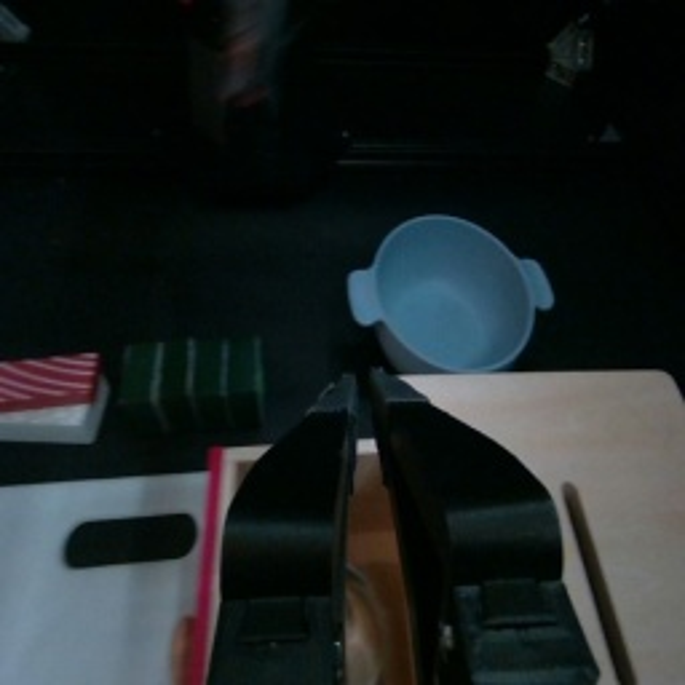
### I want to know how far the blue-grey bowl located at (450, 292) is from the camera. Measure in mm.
Close to 404 mm.

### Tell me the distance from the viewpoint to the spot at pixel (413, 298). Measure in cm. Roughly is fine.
Approximately 40 cm.

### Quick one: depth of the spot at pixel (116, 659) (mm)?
Depth: 246 mm.

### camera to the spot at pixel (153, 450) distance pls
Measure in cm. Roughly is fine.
It's 32 cm away.

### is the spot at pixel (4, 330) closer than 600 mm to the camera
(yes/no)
Yes.

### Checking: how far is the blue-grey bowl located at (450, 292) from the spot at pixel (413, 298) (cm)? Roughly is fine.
The distance is about 4 cm.

